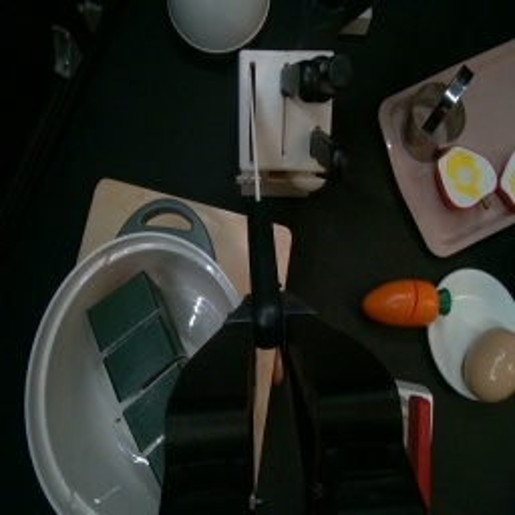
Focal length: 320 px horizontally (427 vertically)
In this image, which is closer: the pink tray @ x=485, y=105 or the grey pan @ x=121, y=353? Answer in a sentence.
Of the pink tray @ x=485, y=105 and the grey pan @ x=121, y=353, the lower depth value goes to the grey pan.
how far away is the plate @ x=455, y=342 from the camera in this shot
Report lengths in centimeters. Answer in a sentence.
Measured from the camera, the plate @ x=455, y=342 is 30.8 cm away.
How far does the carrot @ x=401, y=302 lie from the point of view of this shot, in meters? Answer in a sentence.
The carrot @ x=401, y=302 is at a depth of 0.292 m.
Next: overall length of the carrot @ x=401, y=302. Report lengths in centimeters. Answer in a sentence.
Judging from the image, the carrot @ x=401, y=302 is about 7.9 cm long.
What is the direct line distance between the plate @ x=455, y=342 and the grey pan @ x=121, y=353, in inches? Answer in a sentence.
The distance from the plate @ x=455, y=342 to the grey pan @ x=121, y=353 is 11.9 in.
